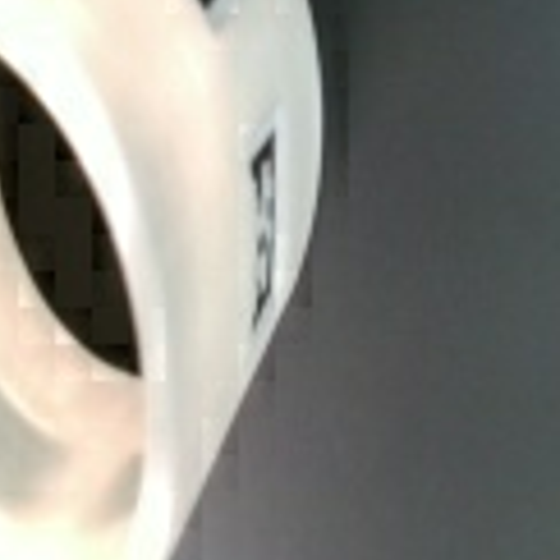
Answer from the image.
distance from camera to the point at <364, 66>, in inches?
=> About 7.1 in.
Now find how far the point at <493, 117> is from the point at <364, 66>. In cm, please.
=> The distance is about 3.4 cm.
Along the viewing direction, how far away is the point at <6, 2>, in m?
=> I'd estimate 0.088 m.
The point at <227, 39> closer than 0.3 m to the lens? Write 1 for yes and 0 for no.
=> 1
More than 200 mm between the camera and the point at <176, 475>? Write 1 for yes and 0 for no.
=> 0
